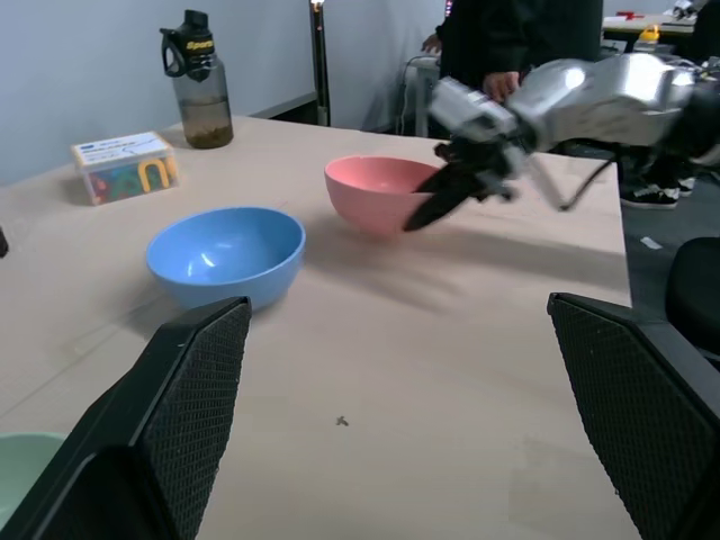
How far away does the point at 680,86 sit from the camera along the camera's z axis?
336mm

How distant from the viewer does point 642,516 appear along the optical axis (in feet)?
0.231

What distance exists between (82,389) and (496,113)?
376mm

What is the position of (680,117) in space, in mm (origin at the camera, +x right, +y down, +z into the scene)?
(248, -122, 343)

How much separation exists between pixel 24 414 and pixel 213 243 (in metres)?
0.195

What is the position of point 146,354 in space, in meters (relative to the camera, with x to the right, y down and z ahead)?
(-0.034, 0.013, 0.070)

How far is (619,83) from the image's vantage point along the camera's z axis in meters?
0.341

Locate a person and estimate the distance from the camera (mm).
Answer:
(518, 35), 919 mm

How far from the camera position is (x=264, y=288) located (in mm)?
346

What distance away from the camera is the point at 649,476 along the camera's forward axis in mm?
69

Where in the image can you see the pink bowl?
(378, 186)

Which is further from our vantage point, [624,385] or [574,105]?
[574,105]

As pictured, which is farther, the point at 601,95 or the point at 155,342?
the point at 601,95

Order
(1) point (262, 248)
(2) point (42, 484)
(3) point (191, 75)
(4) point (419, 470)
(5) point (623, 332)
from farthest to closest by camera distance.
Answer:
(3) point (191, 75)
(1) point (262, 248)
(4) point (419, 470)
(5) point (623, 332)
(2) point (42, 484)

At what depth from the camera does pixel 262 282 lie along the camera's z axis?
0.341 m

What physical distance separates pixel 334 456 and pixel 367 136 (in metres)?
0.622

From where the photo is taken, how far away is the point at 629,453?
74 mm

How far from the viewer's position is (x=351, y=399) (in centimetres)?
29.7
